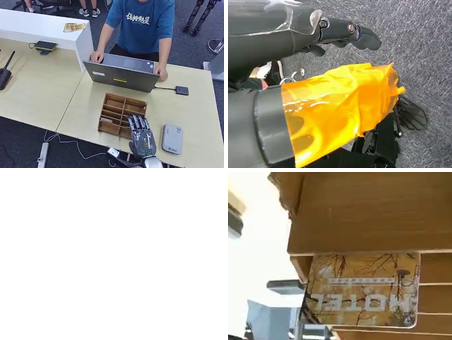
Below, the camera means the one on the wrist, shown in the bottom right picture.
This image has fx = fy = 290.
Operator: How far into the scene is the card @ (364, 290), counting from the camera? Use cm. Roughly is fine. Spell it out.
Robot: thirteen centimetres
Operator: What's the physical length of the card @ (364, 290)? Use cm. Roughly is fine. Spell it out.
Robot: five centimetres
